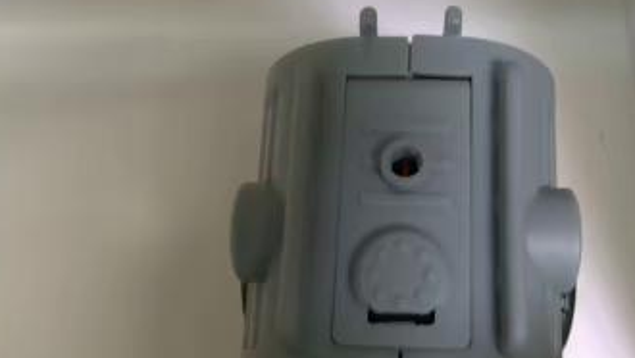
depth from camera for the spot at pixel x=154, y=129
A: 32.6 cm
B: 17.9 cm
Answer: B
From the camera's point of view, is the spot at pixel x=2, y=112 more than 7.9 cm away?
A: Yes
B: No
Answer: A
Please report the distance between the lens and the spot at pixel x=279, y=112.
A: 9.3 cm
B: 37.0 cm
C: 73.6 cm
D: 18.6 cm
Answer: A
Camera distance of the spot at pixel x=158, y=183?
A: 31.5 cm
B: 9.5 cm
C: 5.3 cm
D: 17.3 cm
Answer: D
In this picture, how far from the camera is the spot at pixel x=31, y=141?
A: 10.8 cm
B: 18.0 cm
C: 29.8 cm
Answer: B
